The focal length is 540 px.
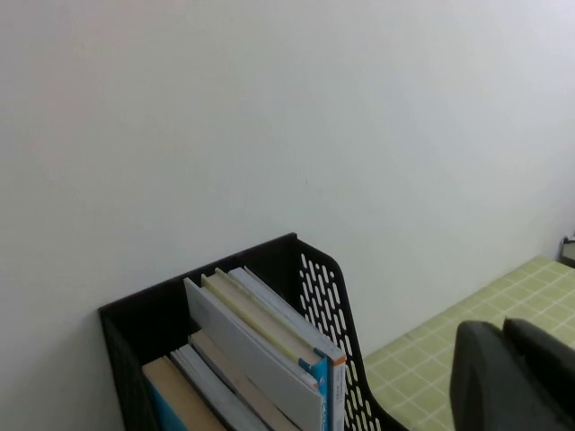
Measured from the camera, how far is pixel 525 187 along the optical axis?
3.269 ft

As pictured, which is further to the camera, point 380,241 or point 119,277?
point 380,241

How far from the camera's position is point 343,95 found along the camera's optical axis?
25.37 inches

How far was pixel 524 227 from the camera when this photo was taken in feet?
3.442

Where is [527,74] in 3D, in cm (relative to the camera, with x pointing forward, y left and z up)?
(87.3, -37.8, 23.4)

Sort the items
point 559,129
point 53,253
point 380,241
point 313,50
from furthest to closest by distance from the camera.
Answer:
point 559,129 → point 380,241 → point 313,50 → point 53,253

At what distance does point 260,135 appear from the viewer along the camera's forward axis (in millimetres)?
590

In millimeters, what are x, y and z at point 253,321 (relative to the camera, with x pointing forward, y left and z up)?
(511, 33, -94)

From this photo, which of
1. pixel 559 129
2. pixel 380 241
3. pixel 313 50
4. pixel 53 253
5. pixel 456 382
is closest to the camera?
pixel 456 382

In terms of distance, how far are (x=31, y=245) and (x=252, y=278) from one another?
215 mm

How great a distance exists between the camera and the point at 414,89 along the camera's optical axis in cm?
71.9

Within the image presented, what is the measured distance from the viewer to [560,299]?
0.998 m

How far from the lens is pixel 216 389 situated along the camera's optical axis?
46.7 centimetres

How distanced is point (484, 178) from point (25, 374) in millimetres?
718

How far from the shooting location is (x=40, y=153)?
0.459 meters

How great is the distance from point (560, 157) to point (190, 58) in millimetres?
805

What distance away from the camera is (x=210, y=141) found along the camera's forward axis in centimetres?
55.4

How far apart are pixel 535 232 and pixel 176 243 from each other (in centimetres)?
79.3

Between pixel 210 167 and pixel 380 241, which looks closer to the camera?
pixel 210 167

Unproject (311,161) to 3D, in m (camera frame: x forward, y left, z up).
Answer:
(0.649, -0.027, 0.072)

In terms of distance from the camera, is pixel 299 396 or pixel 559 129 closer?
pixel 299 396

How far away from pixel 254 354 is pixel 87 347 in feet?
0.634

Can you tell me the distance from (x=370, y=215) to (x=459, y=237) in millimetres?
239
